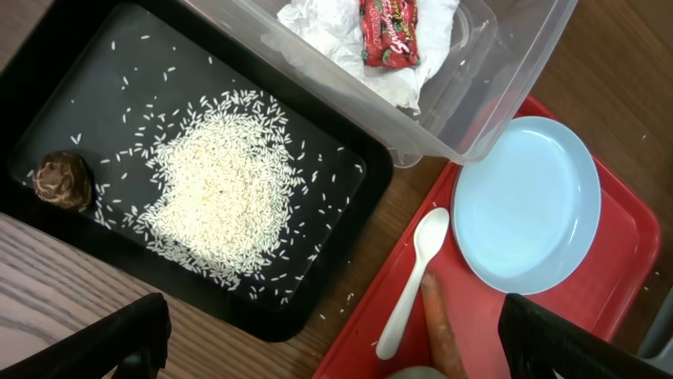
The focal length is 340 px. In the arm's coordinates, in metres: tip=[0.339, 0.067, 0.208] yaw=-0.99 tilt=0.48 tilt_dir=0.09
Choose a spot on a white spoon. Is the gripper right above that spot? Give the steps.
White spoon: at (433, 225)
Spot straight below the gripper: (276, 219)
Offset right in the picture: about 0.152 m
Offset up in the picture: about -0.008 m
Picture right, in the arm's axes = (cos(yaw), sin(yaw)) = (cos(-0.99), sin(-0.99)) = (0.549, -0.836)
Picture up, in the arm's axes = (-sin(yaw), cos(yaw)) = (0.836, 0.549)
Move = offset right * picture right + offset up * picture up = 0.152 * (0.549, -0.836) + (-0.008) * (0.836, 0.549) = (0.077, -0.131) m
Target = tip + move = (0.339, 0.067) + (0.077, -0.131) = (0.416, -0.064) m
Length of the move = sqrt(0.077^2 + (-0.131)^2) = 0.152 m
Lined up (within 0.02 m)? 0.152 >= 0.02, so no
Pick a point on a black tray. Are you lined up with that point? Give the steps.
Black tray: at (61, 70)
Spot straight below the gripper: (276, 219)
Offset right in the picture: about -0.162 m
Offset up in the picture: about 0.117 m
Picture right, in the arm's axes = (cos(yaw), sin(yaw)) = (cos(-0.99), sin(-0.99)) = (0.549, -0.836)
Picture up, in the arm's axes = (-sin(yaw), cos(yaw)) = (0.836, 0.549)
Move = offset right * picture right + offset up * picture up = -0.162 * (0.549, -0.836) + 0.117 * (0.836, 0.549) = (0.009, 0.200) m
Target = tip + move = (0.339, 0.067) + (0.009, 0.200) = (0.348, 0.267) m
Length of the move = sqrt(0.009^2 + 0.200^2) = 0.200 m
Lined up (within 0.02 m)? 0.200 >= 0.02, so no
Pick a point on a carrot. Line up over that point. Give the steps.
Carrot: at (445, 352)
Spot straight below the gripper: (276, 219)
Offset right in the picture: about 0.161 m
Offset up in the picture: about -0.130 m
Picture right, in the arm's axes = (cos(yaw), sin(yaw)) = (cos(-0.99), sin(-0.99)) = (0.549, -0.836)
Picture up, in the arm's axes = (-sin(yaw), cos(yaw)) = (0.836, 0.549)
Move = offset right * picture right + offset up * picture up = 0.161 * (0.549, -0.836) + (-0.130) * (0.836, 0.549) = (-0.020, -0.206) m
Target = tip + move = (0.339, 0.067) + (-0.020, -0.206) = (0.319, -0.139) m
Length of the move = sqrt((-0.020)^2 + (-0.206)^2) = 0.207 m
Lined up to begin with (within 0.02 m)? 0.207 >= 0.02, so no
